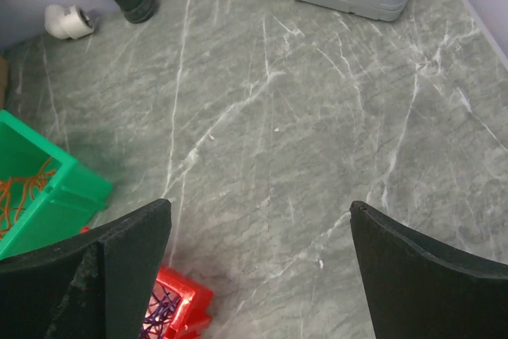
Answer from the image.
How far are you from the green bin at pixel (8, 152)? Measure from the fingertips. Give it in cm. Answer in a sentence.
The distance separating the green bin at pixel (8, 152) from the fingertips is 34.3 cm.
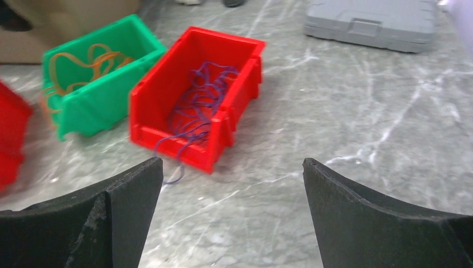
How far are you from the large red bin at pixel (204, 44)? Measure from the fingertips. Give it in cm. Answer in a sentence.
The distance separating the large red bin at pixel (204, 44) from the fingertips is 25.8 cm.
